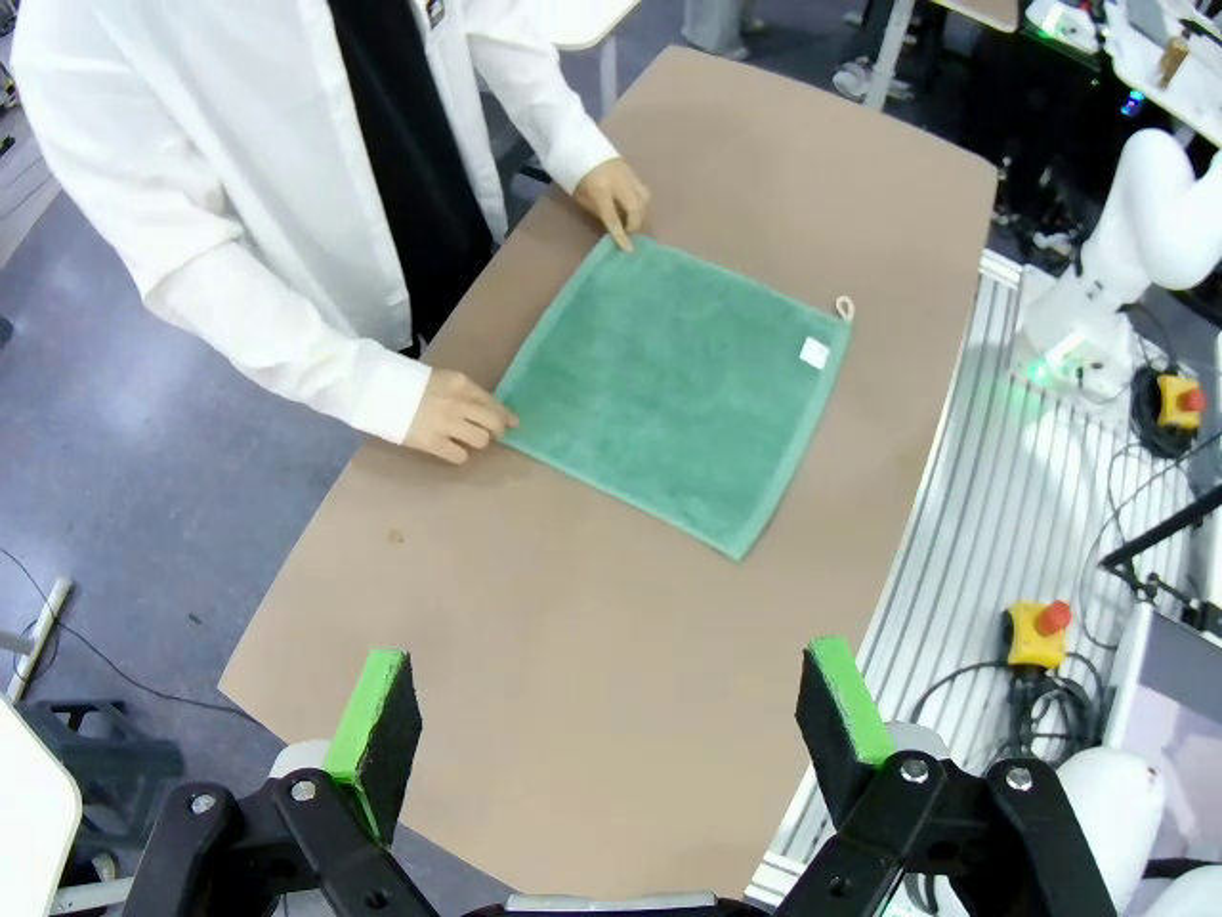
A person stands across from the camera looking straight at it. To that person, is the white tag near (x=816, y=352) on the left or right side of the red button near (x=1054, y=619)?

right

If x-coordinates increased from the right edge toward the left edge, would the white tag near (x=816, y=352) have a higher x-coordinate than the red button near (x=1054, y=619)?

yes

